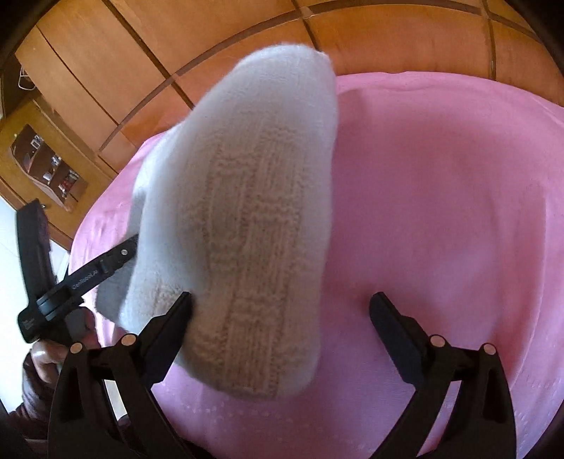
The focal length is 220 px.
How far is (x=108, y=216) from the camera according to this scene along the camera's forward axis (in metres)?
0.411

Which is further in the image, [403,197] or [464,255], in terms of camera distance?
[403,197]

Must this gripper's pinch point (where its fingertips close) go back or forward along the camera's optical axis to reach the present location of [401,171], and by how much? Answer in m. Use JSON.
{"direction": "forward", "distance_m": 0.035}

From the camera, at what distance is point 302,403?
0.106 metres

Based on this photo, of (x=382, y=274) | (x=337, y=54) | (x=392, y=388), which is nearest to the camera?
(x=392, y=388)

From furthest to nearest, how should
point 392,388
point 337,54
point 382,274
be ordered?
point 337,54 > point 382,274 > point 392,388

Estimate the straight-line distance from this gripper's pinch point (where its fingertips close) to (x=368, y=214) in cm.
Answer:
8.9

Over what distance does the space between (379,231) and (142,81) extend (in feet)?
2.198

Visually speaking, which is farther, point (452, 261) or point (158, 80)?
point (158, 80)

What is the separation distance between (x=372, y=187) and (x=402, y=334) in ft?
0.414

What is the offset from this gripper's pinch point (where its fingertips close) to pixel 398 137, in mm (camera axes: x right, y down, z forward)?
(119, -133, 52)

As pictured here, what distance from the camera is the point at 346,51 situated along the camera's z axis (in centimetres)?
30.7

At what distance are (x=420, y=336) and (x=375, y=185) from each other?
0.131 m

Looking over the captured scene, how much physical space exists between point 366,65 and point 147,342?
514 millimetres

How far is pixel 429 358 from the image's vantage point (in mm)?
58

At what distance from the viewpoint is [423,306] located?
109 millimetres

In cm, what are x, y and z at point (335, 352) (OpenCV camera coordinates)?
(3.5, 7.5, 11.9)

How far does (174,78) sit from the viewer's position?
0.401 metres

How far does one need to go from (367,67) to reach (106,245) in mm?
647

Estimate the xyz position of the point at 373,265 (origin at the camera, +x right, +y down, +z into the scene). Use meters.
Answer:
(0.064, 0.022, 0.139)

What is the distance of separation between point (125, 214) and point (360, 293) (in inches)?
17.69

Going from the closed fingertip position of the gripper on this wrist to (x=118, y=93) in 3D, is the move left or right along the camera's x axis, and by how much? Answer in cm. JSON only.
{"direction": "left", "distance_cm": 50.9}

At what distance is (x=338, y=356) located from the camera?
4.59 inches

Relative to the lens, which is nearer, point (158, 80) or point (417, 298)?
point (417, 298)

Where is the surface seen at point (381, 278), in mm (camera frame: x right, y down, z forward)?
(68, 31, 131)

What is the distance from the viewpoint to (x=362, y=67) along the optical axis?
12.91 inches

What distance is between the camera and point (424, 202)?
142 mm
